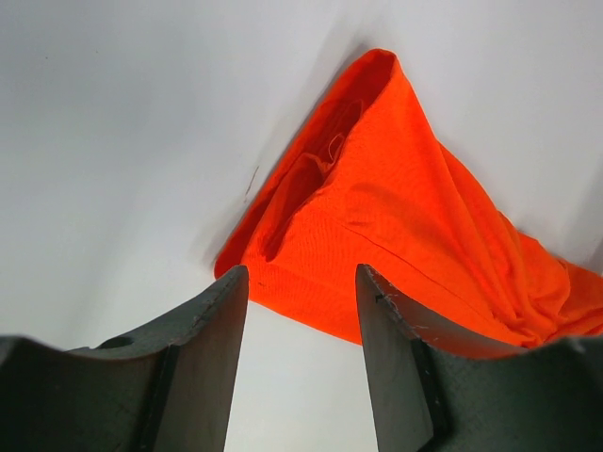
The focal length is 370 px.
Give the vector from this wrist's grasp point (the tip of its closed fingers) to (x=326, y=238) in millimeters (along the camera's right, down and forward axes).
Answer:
(17, -11, 102)

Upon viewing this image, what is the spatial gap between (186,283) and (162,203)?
5.6 cm

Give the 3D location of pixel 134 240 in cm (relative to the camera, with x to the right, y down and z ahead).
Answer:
(-10.0, 0.7, 21.4)

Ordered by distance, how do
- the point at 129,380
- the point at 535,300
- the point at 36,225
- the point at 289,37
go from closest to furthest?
the point at 129,380 < the point at 36,225 < the point at 289,37 < the point at 535,300

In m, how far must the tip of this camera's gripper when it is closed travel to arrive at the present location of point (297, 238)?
0.086

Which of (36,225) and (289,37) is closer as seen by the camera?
(36,225)

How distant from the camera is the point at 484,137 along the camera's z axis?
0.338 m

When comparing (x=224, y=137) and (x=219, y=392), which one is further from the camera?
(x=224, y=137)

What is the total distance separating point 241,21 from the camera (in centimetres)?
20.5

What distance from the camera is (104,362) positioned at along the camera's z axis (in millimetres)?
44

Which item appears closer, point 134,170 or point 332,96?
point 134,170

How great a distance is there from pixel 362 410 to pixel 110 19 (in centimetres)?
37.9

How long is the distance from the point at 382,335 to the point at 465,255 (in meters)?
0.277

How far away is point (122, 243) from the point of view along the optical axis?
0.694 ft

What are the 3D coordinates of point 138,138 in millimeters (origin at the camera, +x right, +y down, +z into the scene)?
(-90, -49, 198)

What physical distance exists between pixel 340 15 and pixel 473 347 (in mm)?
228

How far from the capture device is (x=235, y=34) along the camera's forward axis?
0.673 feet

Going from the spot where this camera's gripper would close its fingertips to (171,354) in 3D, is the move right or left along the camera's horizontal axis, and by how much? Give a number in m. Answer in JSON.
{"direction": "left", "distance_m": 0.022}

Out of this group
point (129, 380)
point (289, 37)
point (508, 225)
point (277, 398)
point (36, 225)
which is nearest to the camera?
point (129, 380)

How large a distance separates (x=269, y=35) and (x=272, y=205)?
100 millimetres

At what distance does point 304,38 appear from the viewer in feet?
0.739

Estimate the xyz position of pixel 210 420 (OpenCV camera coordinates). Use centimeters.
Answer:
(-2.4, 4.8, 9.2)

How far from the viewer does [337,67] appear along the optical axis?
0.243 metres

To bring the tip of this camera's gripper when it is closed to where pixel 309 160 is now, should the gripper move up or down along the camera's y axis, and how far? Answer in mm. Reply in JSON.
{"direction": "up", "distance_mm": 61}

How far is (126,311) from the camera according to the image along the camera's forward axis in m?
0.226

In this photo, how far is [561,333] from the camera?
464 mm

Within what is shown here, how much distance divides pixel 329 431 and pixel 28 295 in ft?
0.943
